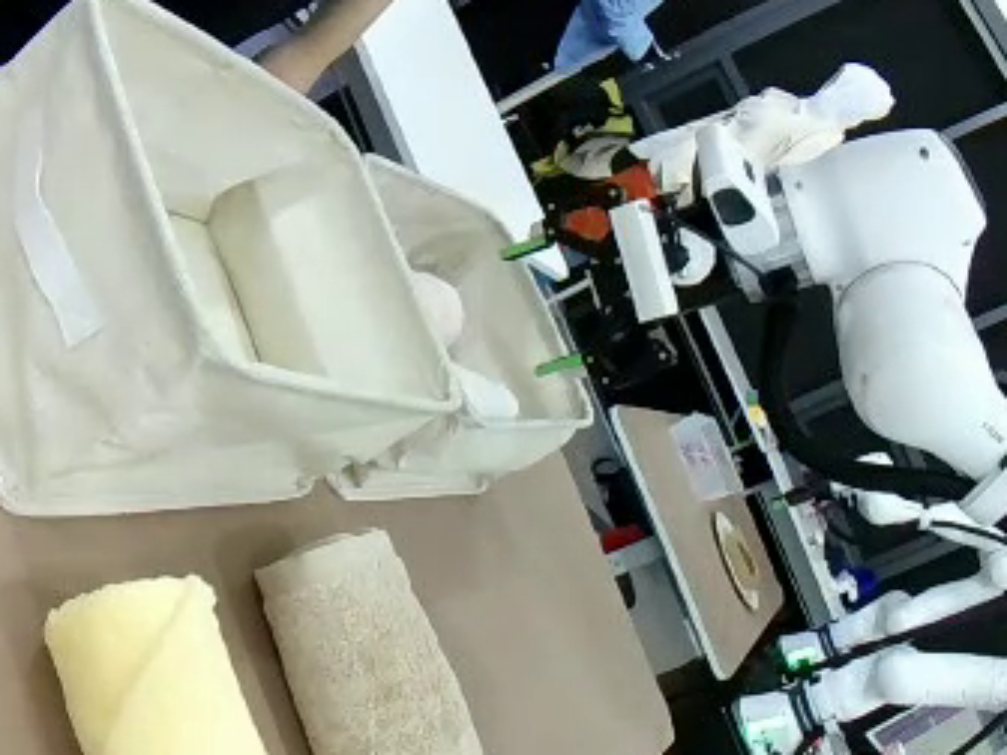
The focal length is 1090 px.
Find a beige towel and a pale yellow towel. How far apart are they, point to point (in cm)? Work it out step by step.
Beige towel: pixel (388, 714), depth ≈ 56.7 cm
Pale yellow towel: pixel (187, 702), depth ≈ 42.3 cm
Difference in the image plane ≈ 7.4 cm
Depth difference = 56.7 − 42.3 = 14.4 cm
Straight-line distance = √(difference in the image plane² + depth difference²) = √(7.4² + 14.4²) = 16.2 cm
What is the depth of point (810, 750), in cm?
224.5
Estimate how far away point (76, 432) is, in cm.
45.1
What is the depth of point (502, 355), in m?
0.98
